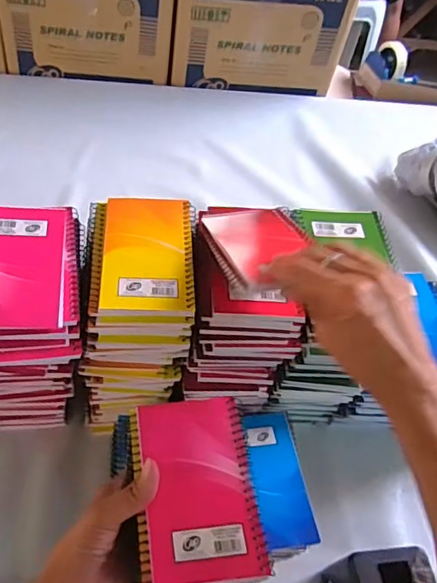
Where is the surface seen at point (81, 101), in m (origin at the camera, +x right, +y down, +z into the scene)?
(-0.306, -0.423, 1.098)

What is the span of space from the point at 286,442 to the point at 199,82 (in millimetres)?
832

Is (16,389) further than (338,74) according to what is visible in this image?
No

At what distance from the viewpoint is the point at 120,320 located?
42.3 cm

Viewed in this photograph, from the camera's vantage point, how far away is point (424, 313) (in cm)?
61.0

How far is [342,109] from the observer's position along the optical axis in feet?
3.68

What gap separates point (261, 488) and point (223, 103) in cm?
83.6

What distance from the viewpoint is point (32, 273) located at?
1.389 ft

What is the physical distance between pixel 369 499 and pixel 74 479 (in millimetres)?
343

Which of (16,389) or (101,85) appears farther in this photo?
(101,85)

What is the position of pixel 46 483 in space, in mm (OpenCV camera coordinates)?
(-197, 219, 566)

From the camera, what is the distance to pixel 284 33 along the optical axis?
3.364ft

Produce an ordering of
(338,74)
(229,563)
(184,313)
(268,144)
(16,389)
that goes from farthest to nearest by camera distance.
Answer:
(338,74), (268,144), (16,389), (184,313), (229,563)

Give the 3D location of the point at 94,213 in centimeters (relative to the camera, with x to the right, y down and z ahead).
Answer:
(-12.3, -7.7, 48.7)

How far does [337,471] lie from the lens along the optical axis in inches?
25.73

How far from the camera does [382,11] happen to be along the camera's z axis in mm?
2098

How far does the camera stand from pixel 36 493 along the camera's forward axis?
1.840ft

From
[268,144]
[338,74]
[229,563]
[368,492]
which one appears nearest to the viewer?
[229,563]

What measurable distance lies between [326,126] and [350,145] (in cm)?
7.2

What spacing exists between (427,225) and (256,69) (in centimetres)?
47.3

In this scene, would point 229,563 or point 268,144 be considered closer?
point 229,563

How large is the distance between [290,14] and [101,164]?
474 millimetres

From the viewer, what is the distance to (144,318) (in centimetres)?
42.5
